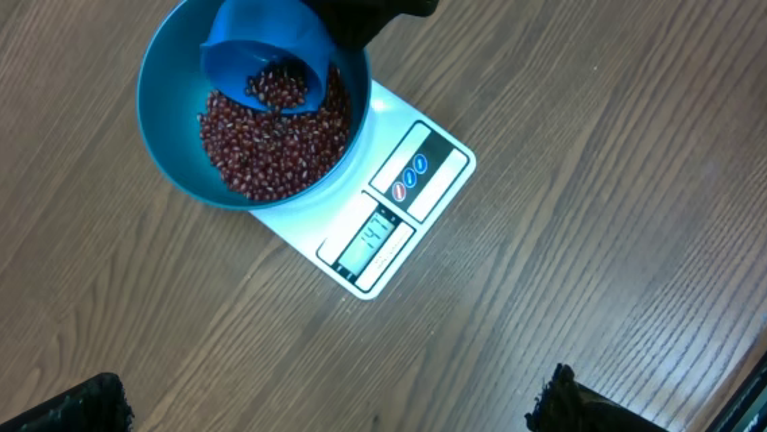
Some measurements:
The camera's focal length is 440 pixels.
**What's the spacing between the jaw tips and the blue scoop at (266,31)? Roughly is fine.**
approximately 24 cm

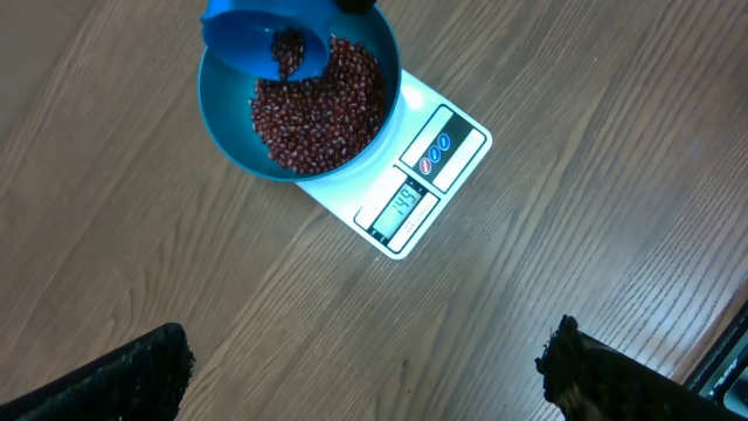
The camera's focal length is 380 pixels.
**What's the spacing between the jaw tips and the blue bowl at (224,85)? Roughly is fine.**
approximately 31 cm

